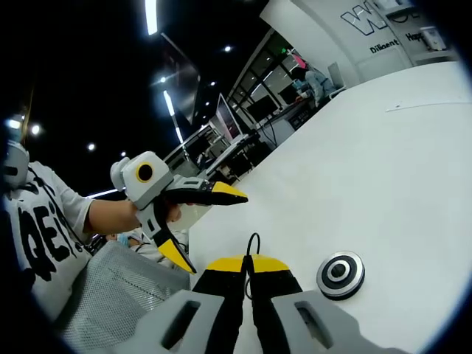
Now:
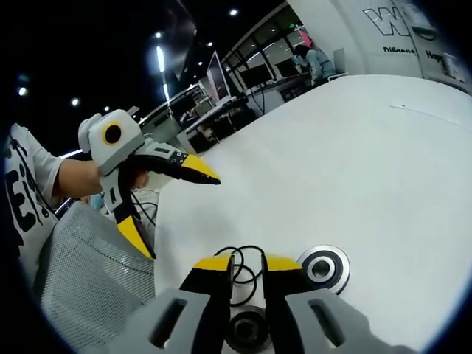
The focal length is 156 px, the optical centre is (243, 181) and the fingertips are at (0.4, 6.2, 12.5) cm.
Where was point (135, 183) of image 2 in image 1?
[168, 216]
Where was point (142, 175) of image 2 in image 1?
[174, 209]
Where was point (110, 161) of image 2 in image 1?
[144, 196]
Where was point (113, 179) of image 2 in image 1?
[149, 212]
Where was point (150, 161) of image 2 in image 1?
[182, 193]
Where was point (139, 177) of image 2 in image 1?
[171, 211]
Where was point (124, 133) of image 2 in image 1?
[155, 171]
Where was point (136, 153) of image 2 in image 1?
[167, 188]
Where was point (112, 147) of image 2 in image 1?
[145, 184]
